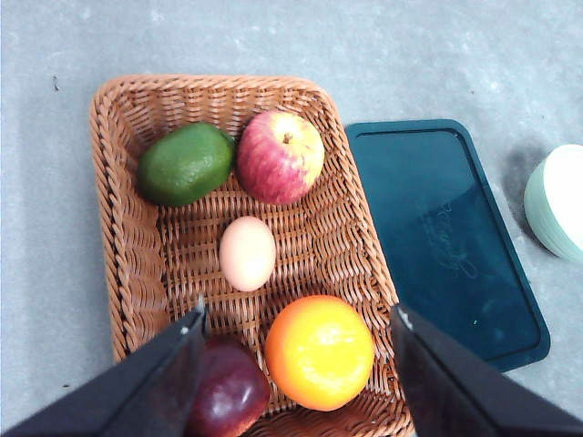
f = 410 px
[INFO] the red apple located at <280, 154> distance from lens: 31.5 cm
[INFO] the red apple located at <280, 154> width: 6.7 cm
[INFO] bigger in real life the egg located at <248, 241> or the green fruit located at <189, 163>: the green fruit
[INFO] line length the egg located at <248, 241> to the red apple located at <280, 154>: 7.1 cm
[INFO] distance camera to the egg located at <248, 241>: 31.4 cm
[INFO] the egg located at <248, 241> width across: 4.2 cm
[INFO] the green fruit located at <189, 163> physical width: 5.3 cm
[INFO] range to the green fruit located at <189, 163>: 30.8 cm
